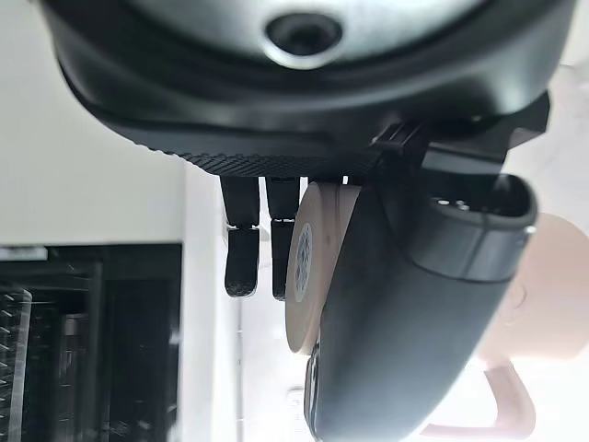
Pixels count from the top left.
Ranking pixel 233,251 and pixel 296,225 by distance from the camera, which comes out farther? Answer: Pixel 233,251.
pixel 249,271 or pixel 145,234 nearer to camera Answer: Pixel 249,271.
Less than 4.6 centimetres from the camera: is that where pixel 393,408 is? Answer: No.
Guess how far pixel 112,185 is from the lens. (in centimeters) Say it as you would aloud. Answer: Thirty-eight centimetres.
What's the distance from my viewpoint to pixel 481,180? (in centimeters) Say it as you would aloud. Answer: Five centimetres.
